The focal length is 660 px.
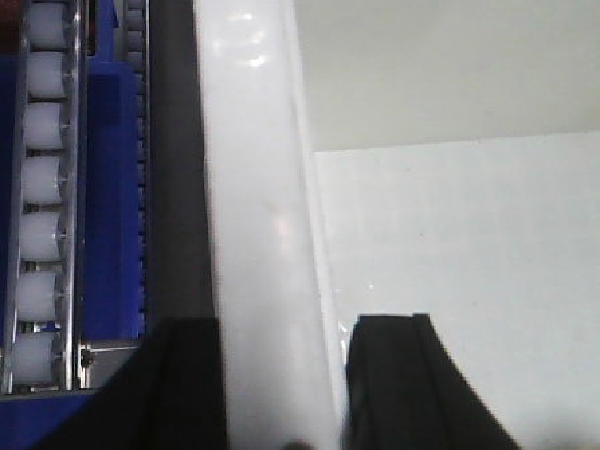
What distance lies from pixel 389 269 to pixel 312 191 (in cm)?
23.9

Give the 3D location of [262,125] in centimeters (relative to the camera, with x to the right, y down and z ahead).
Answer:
(-0.6, -1.6, 10.6)

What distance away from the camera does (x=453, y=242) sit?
1.122ft

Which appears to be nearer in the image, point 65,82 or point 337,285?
point 337,285

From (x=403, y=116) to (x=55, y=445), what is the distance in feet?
0.87

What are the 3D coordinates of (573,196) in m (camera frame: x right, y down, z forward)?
(0.146, -0.015, 0.357)

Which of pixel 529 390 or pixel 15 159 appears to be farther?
pixel 15 159

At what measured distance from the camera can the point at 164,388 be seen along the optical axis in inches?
3.65

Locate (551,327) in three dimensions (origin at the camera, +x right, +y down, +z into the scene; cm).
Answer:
(12.4, 5.0, 33.6)

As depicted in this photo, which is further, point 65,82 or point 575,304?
point 65,82

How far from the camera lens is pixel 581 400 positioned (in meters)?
0.33

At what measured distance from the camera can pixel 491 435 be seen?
0.09 meters

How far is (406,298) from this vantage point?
1.089 feet

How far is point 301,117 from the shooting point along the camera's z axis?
108 mm

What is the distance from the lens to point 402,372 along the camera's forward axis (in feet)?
0.31

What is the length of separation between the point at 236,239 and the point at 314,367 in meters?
0.02

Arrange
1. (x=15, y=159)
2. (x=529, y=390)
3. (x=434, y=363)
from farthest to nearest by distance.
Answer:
1. (x=15, y=159)
2. (x=529, y=390)
3. (x=434, y=363)

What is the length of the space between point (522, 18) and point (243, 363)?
8.50 inches

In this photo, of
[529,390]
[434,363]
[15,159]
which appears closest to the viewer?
[434,363]

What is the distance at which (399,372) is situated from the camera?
9.5 centimetres

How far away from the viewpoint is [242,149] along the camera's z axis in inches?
4.09

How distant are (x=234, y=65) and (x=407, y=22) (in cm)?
15.7
